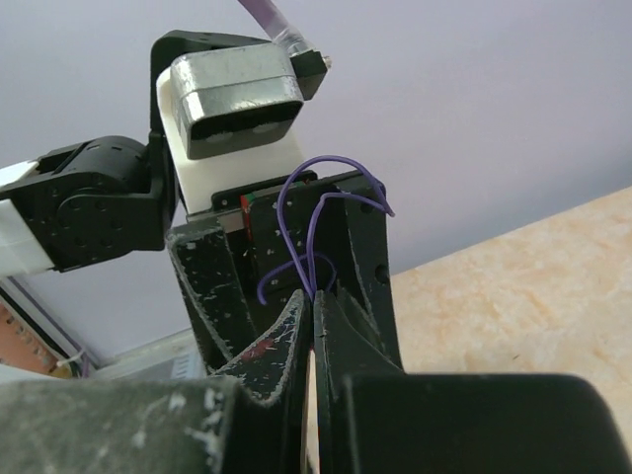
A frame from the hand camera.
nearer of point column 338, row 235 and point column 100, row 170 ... point column 338, row 235
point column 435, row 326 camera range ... 55 centimeters
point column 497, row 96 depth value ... 59 centimeters
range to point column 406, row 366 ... 52 centimeters
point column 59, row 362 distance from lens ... 69 centimeters
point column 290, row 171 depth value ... 20 centimeters
